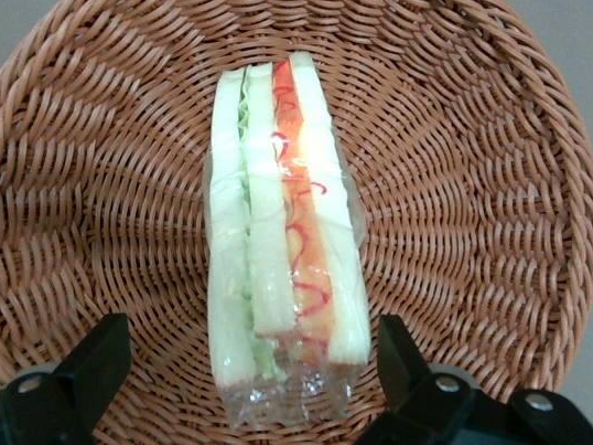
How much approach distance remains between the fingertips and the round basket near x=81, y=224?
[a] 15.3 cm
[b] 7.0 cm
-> [b] 7.0 cm
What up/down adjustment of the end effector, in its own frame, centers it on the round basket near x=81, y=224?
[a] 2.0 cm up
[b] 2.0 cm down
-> [a] 2.0 cm up
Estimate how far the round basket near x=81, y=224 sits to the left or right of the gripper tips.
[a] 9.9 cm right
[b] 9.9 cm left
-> [b] 9.9 cm left
